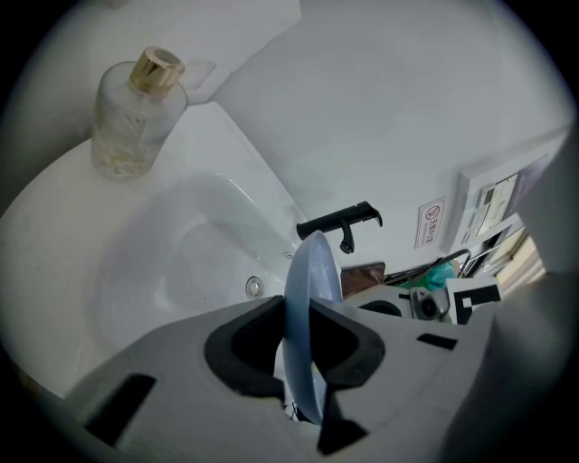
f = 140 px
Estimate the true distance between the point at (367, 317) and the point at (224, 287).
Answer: 259mm.
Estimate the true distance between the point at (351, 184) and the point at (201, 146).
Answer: 345mm.
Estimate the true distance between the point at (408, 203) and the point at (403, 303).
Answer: 374mm.
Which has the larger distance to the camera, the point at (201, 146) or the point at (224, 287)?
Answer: The point at (224, 287).
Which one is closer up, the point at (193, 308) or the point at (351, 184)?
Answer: The point at (193, 308).
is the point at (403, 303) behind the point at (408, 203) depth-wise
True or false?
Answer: False.
